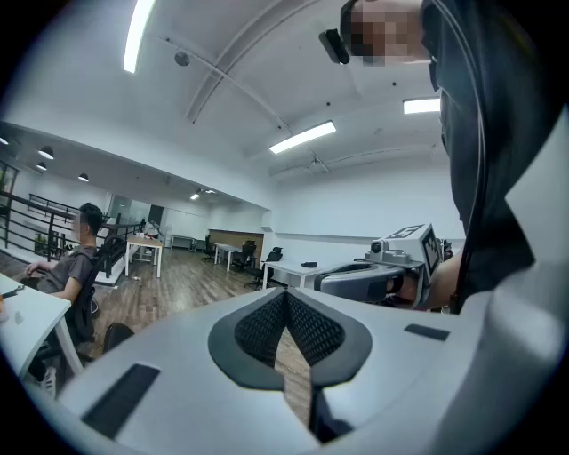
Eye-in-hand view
closer one? pixel (343, 126) / pixel (344, 258)

Pixel (343, 126)

closer one? pixel (280, 101) / pixel (205, 133)

Pixel (280, 101)

closer one? pixel (403, 220) / pixel (283, 283)

Pixel (403, 220)

depth of pixel (200, 224)
No need to be exact.

19 feet

Tell me how far it is between pixel (343, 126) and pixel (280, 101). No need to be exact.

4 feet

